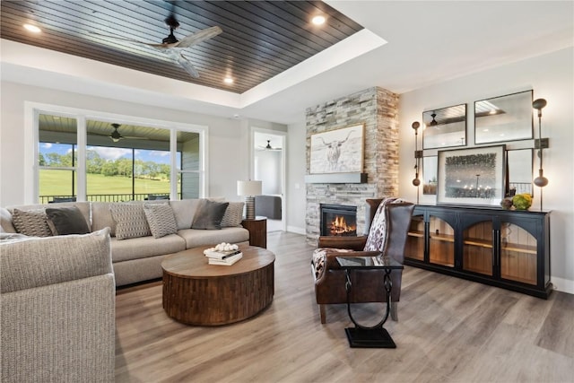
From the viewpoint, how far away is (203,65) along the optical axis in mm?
3934

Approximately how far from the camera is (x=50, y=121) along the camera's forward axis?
4.17 meters

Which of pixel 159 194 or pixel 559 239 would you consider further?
pixel 159 194

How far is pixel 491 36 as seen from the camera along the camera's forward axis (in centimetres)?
274

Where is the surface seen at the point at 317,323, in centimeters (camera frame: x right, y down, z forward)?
(27, 114, 230)

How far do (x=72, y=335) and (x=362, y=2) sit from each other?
2.93 m

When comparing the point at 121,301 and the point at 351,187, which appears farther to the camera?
the point at 351,187

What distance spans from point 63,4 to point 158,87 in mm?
1711

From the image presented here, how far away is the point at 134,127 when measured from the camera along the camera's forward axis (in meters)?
4.91

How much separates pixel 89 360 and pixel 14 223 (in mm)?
2564

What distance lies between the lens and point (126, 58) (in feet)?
12.1

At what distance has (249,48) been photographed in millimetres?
3439

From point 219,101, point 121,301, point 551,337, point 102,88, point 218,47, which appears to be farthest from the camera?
point 219,101

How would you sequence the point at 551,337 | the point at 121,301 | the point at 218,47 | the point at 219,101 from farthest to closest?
the point at 219,101 > the point at 218,47 > the point at 121,301 > the point at 551,337

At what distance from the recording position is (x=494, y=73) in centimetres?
348

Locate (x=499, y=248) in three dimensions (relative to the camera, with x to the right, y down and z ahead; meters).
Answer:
(2.51, 0.68, 3.15)

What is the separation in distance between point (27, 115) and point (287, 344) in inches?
187

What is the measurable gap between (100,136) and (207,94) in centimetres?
197

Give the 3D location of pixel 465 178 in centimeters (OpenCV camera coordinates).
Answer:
(244, -18, 365)

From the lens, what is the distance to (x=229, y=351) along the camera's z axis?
192 cm

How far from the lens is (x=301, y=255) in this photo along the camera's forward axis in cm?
451

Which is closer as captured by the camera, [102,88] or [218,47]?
[218,47]

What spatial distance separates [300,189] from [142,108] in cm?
365
